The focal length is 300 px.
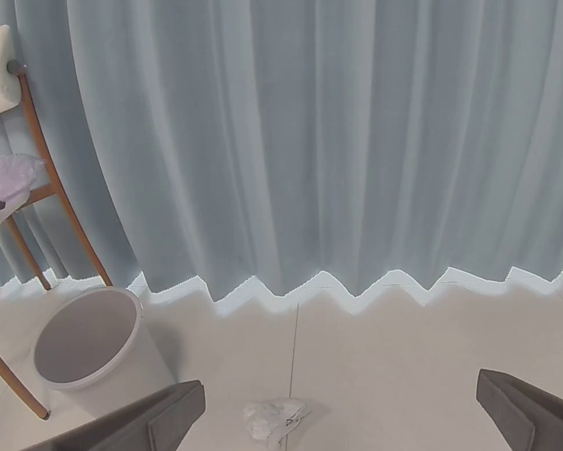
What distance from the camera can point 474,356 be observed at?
1.796ft

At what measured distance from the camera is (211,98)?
62.8 centimetres

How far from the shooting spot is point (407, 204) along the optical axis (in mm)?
642

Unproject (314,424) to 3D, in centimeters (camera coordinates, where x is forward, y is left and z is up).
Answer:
(50.7, -5.1, -38.4)

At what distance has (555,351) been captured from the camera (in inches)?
19.10

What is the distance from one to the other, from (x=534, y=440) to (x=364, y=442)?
0.539 metres

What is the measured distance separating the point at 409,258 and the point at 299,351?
1.217 ft

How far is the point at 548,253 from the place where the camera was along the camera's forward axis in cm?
61.6

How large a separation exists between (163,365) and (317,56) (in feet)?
2.226

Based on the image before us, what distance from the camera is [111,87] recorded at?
0.606m

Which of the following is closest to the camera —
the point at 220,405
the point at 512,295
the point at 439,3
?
the point at 439,3

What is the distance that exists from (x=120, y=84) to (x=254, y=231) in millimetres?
463

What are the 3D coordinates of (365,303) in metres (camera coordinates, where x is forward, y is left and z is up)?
(0.752, -0.219, -0.208)

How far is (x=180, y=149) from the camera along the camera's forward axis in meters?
0.634

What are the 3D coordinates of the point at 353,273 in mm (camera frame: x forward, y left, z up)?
(718, -175, -118)

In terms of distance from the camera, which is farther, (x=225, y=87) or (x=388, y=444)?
(x=225, y=87)

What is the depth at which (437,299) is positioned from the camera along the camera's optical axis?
71.3 cm

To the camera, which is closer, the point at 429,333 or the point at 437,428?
the point at 437,428

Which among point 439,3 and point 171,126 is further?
point 171,126

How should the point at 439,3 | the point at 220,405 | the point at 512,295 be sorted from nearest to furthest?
1. the point at 439,3
2. the point at 220,405
3. the point at 512,295

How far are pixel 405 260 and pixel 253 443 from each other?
567mm

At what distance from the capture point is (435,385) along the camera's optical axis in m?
0.516

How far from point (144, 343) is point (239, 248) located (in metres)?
0.373
